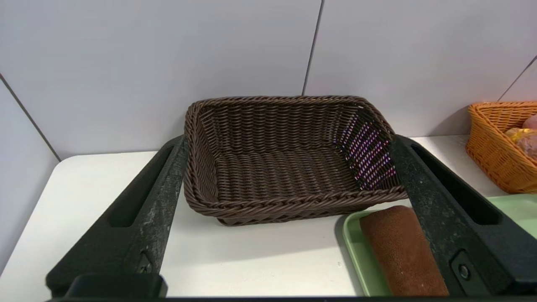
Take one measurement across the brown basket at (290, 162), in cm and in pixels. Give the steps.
Actual size ≈ 18.8 cm
Edges: (288, 96), (297, 219)
Apparent size = √((297 − 288)² + (219 − 96)²) = 123 px
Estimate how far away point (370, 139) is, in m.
0.434
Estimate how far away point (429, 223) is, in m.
0.091
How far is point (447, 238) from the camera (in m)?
0.082
